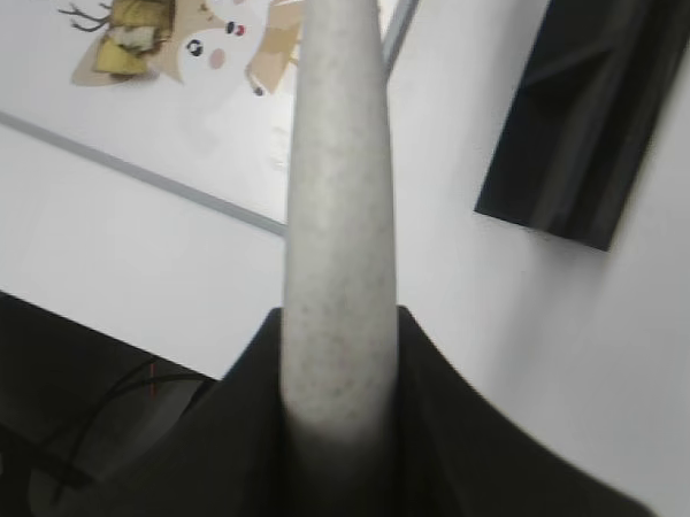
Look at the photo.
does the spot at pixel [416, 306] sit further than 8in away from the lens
yep
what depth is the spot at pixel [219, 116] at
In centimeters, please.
37.0
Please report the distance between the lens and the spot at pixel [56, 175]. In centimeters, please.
40.4
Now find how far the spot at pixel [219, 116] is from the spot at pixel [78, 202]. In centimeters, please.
12.3
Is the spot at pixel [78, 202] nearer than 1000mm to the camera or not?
yep
